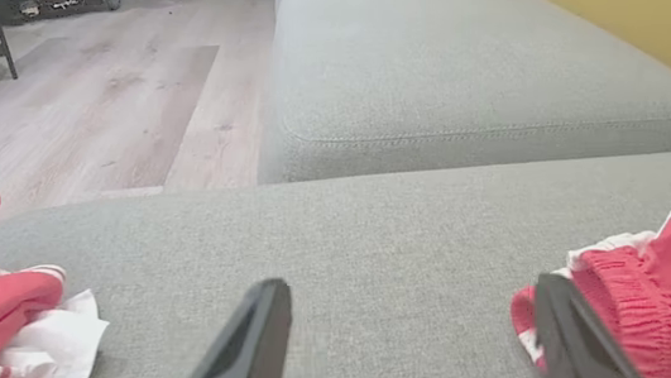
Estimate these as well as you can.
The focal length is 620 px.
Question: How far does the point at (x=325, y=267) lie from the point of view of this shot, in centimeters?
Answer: Approx. 36.7 centimeters

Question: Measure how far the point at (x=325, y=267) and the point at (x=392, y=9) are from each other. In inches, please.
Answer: Approx. 31.2 inches

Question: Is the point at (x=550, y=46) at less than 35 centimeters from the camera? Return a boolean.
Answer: False

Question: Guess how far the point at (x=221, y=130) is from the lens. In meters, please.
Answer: Approx. 1.655 meters

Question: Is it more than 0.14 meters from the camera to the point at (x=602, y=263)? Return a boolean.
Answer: True

